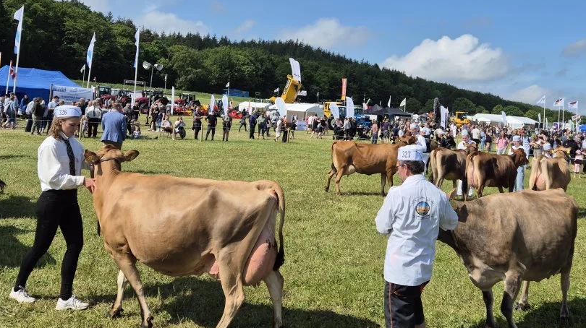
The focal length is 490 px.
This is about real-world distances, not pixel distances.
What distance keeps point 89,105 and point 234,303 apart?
890 inches

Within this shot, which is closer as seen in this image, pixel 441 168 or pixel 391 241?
pixel 391 241

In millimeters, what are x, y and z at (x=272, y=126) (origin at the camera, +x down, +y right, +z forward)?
(-3263, -1703, 42967)

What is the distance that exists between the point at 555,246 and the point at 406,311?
7.32 feet

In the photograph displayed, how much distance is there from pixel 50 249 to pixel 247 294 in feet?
11.5

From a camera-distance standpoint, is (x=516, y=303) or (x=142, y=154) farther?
(x=142, y=154)

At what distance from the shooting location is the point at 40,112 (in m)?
26.5

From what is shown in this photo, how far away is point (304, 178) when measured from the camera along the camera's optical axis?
16.1 meters

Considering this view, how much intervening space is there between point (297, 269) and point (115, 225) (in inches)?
116

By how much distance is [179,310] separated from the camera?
19.0 feet

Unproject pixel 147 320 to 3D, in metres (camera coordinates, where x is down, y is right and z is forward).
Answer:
(1.62, -1.49, 5.18)

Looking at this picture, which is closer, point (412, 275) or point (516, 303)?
point (412, 275)

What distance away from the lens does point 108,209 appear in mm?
5268

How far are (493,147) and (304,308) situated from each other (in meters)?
41.0

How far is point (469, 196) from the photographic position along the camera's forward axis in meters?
14.2

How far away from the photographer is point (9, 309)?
567cm

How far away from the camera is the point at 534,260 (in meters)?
4.92

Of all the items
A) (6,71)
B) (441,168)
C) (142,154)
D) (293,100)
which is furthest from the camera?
(293,100)

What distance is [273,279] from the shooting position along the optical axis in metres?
5.09

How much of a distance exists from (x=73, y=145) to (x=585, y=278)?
7.31 meters

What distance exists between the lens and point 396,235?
13.3 ft

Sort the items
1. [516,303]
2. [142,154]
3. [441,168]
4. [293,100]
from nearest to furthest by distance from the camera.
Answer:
[516,303], [441,168], [142,154], [293,100]

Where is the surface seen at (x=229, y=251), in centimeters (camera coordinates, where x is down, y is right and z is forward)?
(84, -60, 476)
